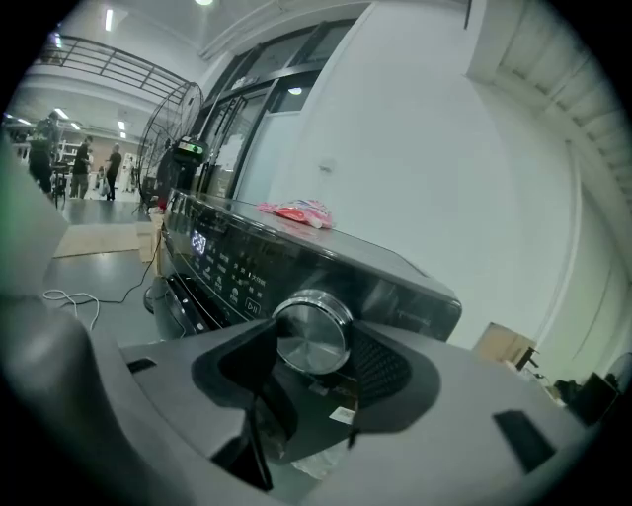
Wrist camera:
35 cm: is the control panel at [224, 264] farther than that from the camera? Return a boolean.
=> false
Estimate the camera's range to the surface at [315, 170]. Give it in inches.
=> Looks like 36.2 in.
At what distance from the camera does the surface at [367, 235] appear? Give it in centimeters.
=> Around 81.1 cm.
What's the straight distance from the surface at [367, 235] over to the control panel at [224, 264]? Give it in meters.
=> About 0.775 m.
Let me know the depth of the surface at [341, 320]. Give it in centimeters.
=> It's 9.1 cm away.
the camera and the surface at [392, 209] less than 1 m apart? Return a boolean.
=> true
